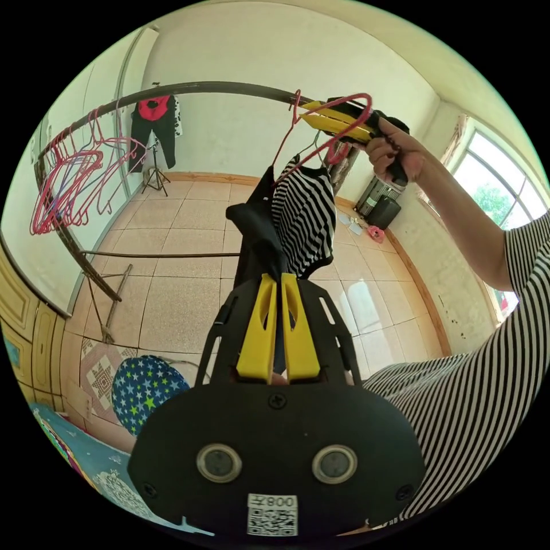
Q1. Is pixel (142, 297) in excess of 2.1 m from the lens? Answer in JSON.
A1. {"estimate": false}

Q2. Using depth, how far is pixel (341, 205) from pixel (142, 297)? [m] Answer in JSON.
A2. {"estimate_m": 4.20}

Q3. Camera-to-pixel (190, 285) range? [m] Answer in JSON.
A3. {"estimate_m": 1.46}

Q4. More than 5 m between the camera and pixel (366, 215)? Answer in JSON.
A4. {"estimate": false}

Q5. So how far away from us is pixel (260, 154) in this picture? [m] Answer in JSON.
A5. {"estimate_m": 2.28}

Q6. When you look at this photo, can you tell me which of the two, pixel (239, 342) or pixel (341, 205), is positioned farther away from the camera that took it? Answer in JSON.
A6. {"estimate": "pixel (341, 205)"}

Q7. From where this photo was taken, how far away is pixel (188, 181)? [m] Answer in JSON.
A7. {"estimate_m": 2.36}

